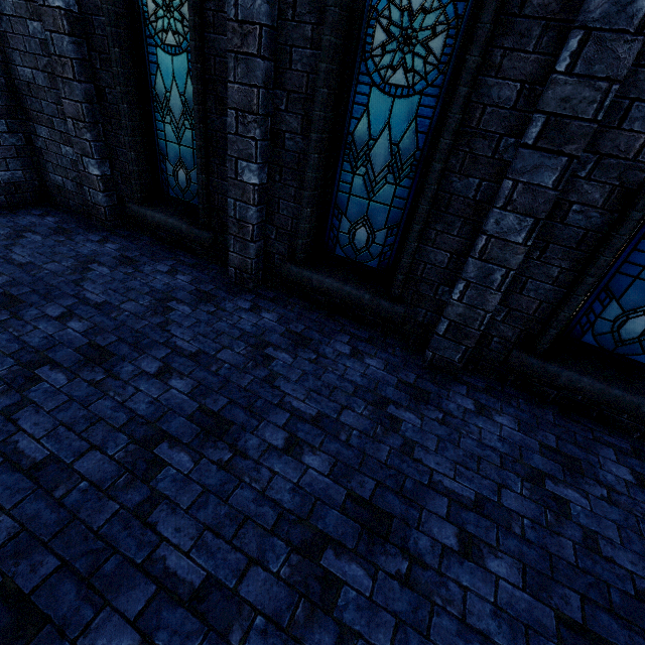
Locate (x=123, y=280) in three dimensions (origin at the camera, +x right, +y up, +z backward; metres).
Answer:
(-2.71, 0.57, -4.40)

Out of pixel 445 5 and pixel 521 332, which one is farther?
pixel 521 332

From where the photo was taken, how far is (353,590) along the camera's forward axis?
203 centimetres

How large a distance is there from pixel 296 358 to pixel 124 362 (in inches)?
69.1

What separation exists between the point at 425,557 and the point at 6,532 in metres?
2.70

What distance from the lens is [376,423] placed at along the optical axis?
3121 mm

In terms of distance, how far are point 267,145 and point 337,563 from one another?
13.5 feet

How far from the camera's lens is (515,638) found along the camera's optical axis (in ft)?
6.46

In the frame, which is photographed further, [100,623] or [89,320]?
[89,320]

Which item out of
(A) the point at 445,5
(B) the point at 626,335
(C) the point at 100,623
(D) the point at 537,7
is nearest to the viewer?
(C) the point at 100,623

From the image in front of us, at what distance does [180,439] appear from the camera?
266cm

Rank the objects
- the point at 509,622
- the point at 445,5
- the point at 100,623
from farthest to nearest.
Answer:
the point at 445,5
the point at 509,622
the point at 100,623

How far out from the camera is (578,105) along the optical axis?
7.77 feet

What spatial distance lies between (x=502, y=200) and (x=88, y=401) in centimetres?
404

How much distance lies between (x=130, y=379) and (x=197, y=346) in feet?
2.40

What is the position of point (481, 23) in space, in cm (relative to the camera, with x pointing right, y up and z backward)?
(123, 232, -251)

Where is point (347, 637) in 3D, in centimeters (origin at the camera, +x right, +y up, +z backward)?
(14, -181, -185)

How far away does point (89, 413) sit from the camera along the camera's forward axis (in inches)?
107

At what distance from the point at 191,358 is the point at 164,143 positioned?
3.51 m

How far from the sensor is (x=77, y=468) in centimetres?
236

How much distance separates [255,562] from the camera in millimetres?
2066

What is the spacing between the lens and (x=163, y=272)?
473cm

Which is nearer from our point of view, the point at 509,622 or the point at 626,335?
the point at 509,622
